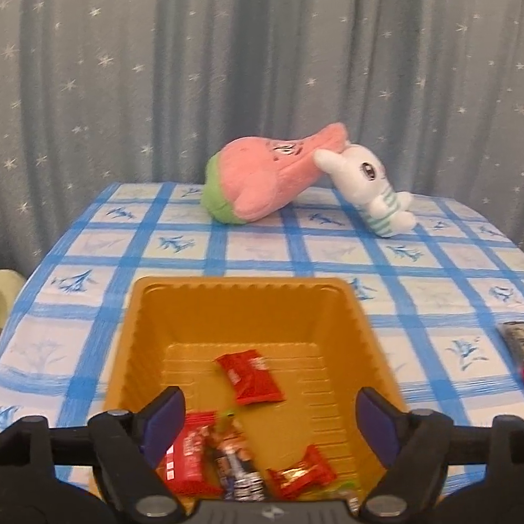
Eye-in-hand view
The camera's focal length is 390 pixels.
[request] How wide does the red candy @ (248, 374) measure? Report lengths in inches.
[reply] Something like 1.4 inches.
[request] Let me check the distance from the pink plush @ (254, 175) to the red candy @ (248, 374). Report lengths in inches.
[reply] I'd say 13.0 inches.
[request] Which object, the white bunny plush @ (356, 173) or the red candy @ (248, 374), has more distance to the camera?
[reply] The white bunny plush, I'd say.
